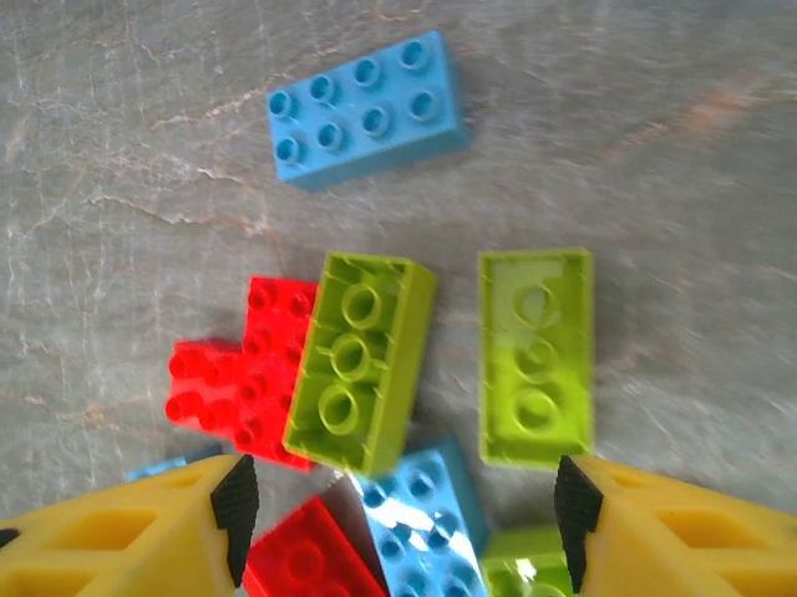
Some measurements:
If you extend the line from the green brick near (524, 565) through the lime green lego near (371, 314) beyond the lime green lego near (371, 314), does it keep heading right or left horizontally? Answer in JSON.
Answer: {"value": "left"}
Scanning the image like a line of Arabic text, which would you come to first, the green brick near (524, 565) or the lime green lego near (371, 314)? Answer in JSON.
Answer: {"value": "the green brick"}
